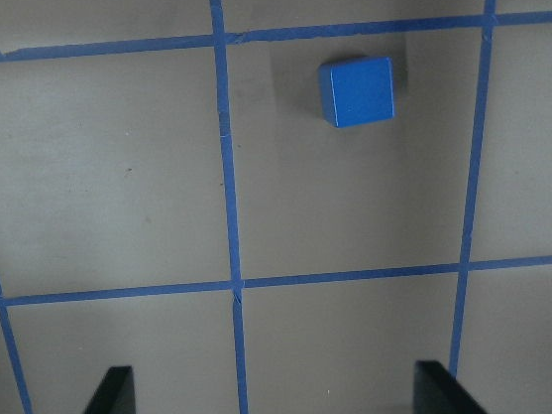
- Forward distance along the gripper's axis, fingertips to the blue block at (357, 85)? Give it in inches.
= 8.8
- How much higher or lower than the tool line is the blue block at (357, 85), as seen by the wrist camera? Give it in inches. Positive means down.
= -5.3
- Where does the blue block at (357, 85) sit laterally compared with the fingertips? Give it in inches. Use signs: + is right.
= 3.2
